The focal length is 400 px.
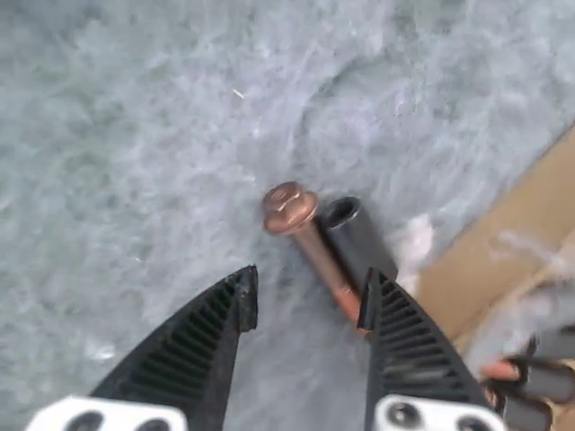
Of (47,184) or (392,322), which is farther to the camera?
(47,184)

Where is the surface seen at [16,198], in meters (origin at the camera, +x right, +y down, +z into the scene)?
(-0.086, -0.005, 0.125)

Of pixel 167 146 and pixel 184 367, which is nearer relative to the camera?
pixel 184 367

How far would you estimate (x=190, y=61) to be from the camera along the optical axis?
0.129 meters

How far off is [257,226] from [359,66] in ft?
0.223

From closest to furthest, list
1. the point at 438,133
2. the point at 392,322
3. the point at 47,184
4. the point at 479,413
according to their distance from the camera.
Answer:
the point at 479,413 → the point at 392,322 → the point at 47,184 → the point at 438,133

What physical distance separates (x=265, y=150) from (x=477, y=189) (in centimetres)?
9.2

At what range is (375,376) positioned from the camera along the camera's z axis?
85 mm

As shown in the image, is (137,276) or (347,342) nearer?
(137,276)

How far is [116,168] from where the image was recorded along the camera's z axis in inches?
5.16

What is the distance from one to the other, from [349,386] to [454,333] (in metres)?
0.052

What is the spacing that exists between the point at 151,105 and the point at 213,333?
2.94 inches

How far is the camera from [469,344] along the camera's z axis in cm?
18.5

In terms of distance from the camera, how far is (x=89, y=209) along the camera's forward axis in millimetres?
132

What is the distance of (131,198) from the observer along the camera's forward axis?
0.441ft

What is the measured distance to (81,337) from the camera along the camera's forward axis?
14.1 cm

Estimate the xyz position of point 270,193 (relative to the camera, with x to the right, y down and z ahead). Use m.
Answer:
(-0.009, -0.008, 0.145)

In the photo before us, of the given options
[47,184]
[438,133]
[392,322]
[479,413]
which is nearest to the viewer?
[479,413]

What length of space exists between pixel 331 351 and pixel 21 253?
0.396 ft

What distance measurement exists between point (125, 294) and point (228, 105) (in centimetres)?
7.4

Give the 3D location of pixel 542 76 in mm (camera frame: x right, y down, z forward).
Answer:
(101, -57, 166)

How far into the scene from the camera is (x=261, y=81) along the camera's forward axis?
0.448 ft

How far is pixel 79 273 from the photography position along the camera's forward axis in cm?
13.6
